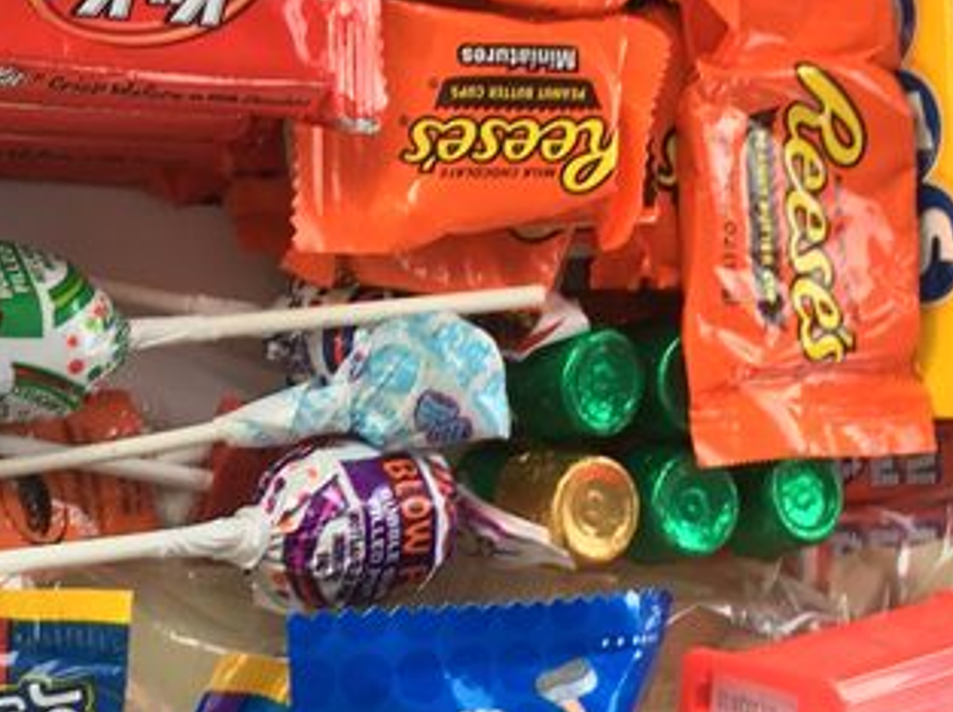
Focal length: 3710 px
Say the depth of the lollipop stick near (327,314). 0.519 m
